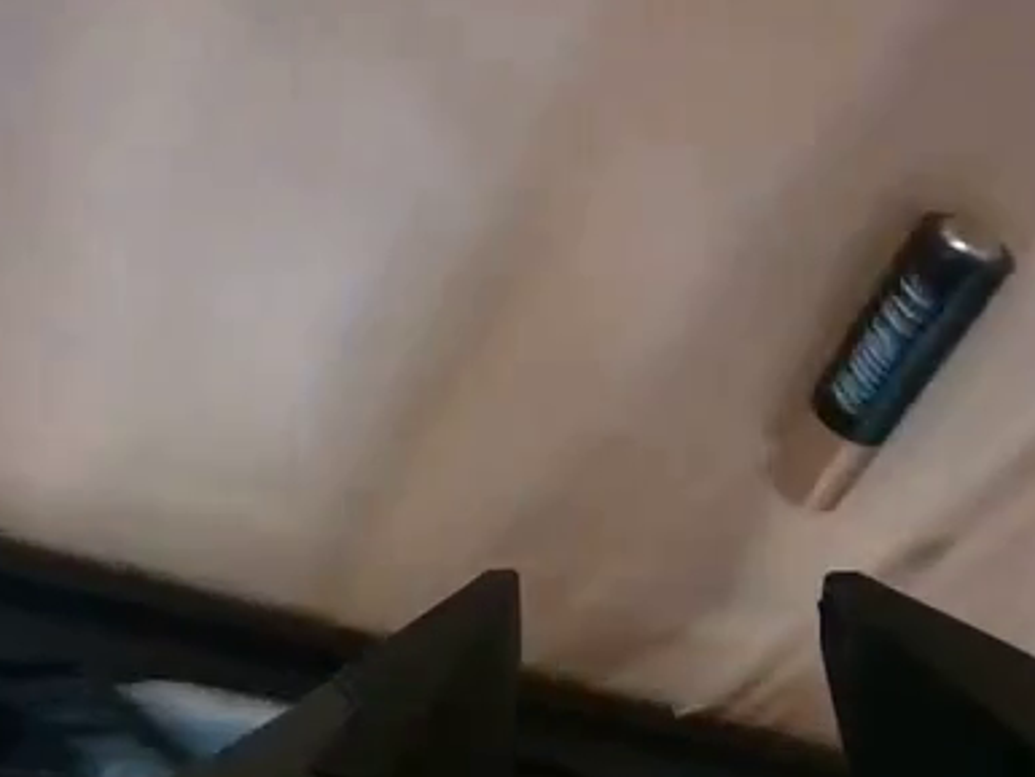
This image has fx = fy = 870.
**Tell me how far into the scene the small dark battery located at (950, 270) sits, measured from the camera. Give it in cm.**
11.5 centimeters.

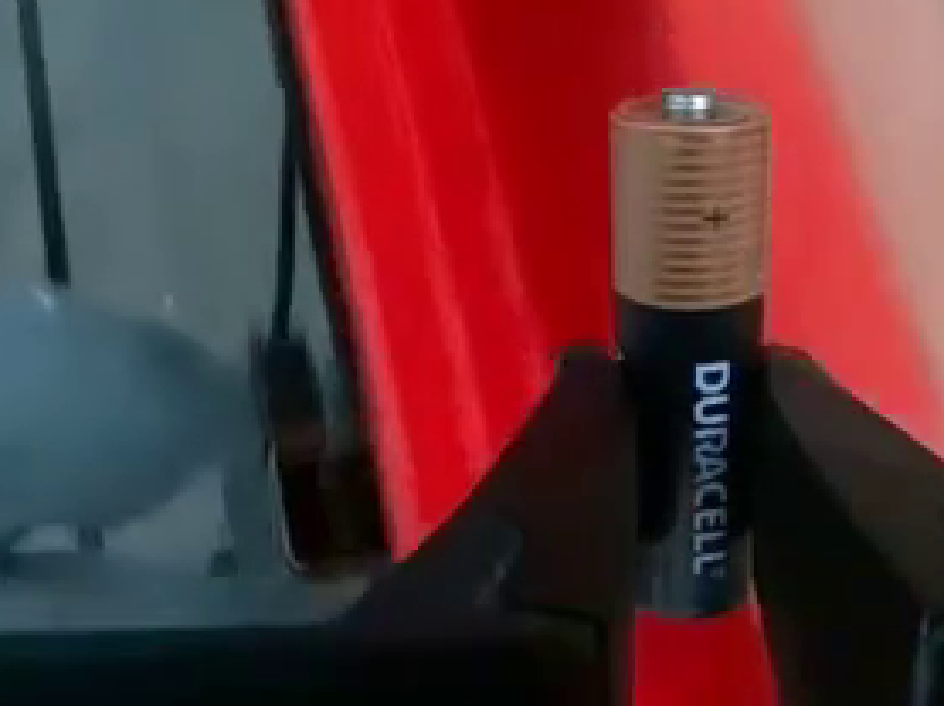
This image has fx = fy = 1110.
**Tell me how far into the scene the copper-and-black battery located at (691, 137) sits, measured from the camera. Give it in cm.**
9.1 centimeters.

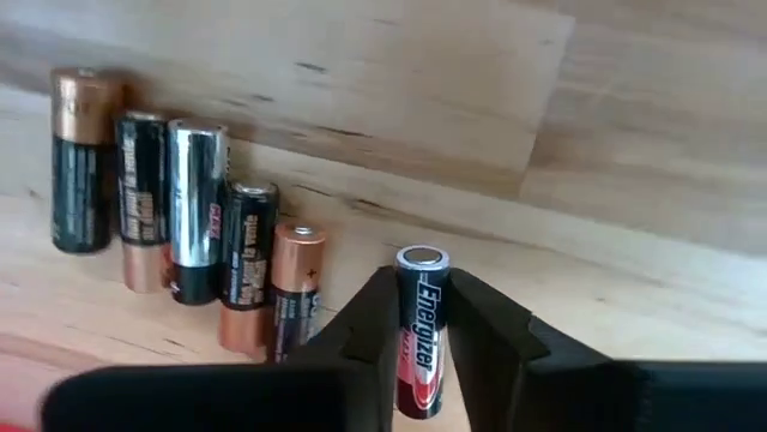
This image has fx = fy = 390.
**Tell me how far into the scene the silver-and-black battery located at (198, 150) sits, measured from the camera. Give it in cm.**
9.3 centimeters.

